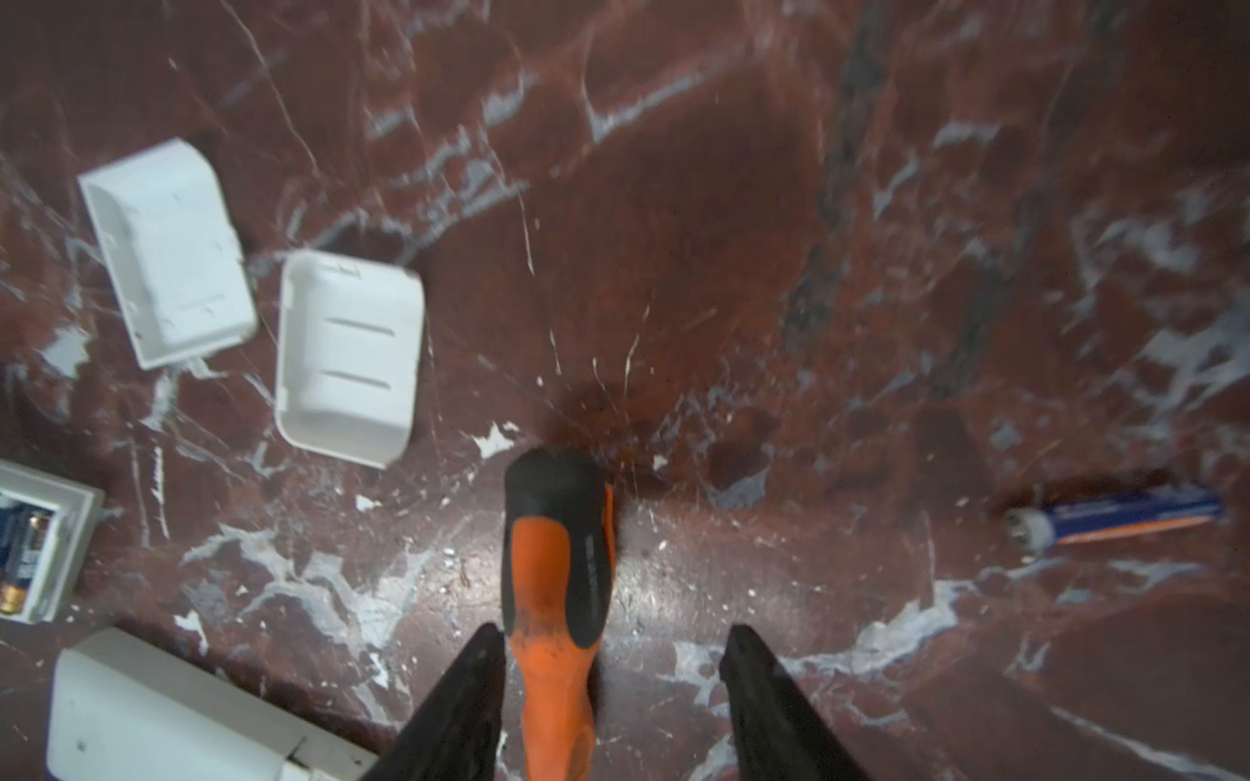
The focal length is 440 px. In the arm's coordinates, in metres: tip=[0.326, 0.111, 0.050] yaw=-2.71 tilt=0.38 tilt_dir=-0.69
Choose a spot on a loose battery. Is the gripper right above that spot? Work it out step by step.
Loose battery: at (1115, 518)
Where the gripper would land: (619, 579)
Error right in the picture: about 0.123 m
Error up in the picture: about 0.018 m
Picture right, in the arm's axes = (cos(yaw), sin(yaw)) = (cos(-2.71), sin(-2.71)) = (-0.908, -0.418)
Picture up, in the arm's axes = (-sin(yaw), cos(yaw)) = (0.418, -0.908)
Move = error right * picture right + error up * picture up = 0.123 * (-0.908, -0.418) + 0.018 * (0.418, -0.908) = (-0.104, -0.068) m
Target = tip + move = (0.326, 0.111) + (-0.104, -0.068) = (0.222, 0.043) m
Distance to move = sqrt((-0.104)^2 + (-0.068)^2) = 0.124 m
Lined up (within 0.02 m)? 0.124 >= 0.02, so no
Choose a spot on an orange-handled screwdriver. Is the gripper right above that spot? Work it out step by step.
Orange-handled screwdriver: at (554, 575)
Where the gripper would land: (619, 579)
Error right in the picture: about -0.014 m
Error up in the picture: about 0.008 m
Picture right, in the arm's axes = (cos(yaw), sin(yaw)) = (cos(-2.71), sin(-2.71)) = (-0.908, -0.418)
Picture up, in the arm's axes = (-sin(yaw), cos(yaw)) = (0.418, -0.908)
Move = error right * picture right + error up * picture up = -0.014 * (-0.908, -0.418) + 0.008 * (0.418, -0.908) = (0.016, -0.001) m
Target = tip + move = (0.326, 0.111) + (0.016, -0.001) = (0.342, 0.110) m
Distance to move = sqrt(0.016^2 + (-0.001)^2) = 0.016 m
Lined up (within 0.02 m)? 0.016 < 0.02, so yes
